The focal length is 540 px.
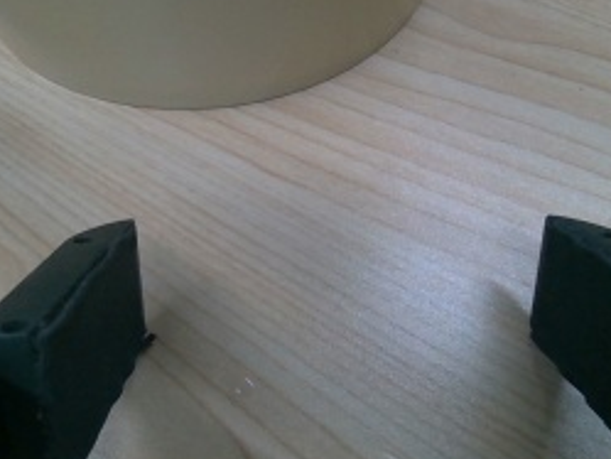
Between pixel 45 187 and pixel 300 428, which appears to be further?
pixel 45 187

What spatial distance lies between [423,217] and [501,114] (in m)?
0.036

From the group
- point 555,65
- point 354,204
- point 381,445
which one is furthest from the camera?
point 555,65

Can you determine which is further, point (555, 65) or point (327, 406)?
point (555, 65)

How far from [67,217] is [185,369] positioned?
0.043m

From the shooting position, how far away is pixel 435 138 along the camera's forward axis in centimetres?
12.5

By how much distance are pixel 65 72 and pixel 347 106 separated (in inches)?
2.66

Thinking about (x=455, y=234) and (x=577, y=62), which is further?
(x=577, y=62)

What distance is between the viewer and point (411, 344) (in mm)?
102

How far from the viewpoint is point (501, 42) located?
140mm

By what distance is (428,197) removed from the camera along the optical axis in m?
0.117

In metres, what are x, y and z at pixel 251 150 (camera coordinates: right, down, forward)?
(-0.012, -0.018, 0.122)

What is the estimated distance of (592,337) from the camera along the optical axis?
0.247 feet

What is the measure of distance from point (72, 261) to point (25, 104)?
76mm

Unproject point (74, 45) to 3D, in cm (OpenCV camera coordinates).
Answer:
(-4.9, -4.0, 11.2)

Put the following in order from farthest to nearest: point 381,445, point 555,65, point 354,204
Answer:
point 555,65 > point 354,204 > point 381,445

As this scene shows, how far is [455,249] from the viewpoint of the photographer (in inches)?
4.41

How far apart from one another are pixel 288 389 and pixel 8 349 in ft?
0.175

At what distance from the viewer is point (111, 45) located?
0.109 meters

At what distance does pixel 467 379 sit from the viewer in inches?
3.93

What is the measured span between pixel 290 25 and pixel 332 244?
4.6 centimetres

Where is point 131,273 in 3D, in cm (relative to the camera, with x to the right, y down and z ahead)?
(-2.7, 0.7, 8.2)

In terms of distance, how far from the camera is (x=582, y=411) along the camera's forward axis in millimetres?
97
